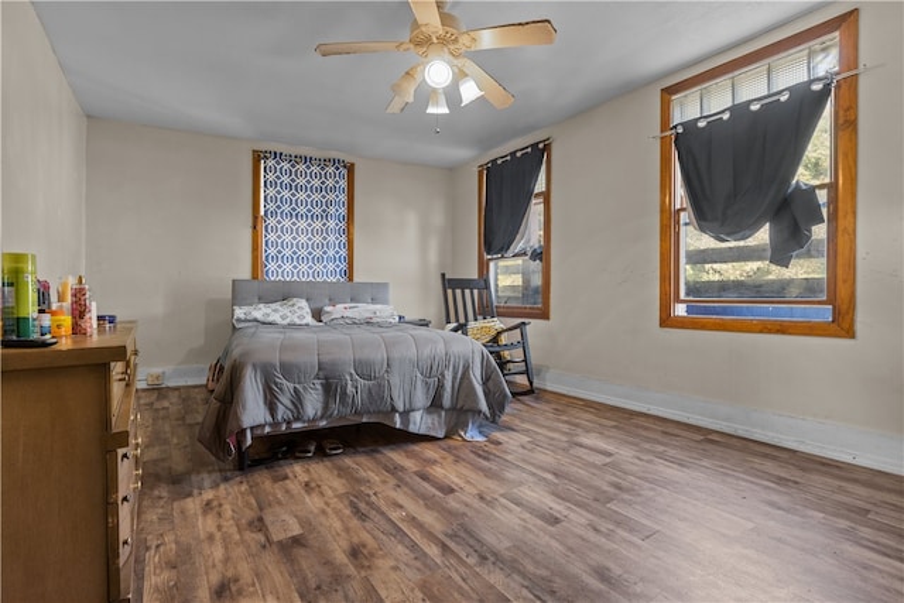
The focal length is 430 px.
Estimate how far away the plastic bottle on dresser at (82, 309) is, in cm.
145.1
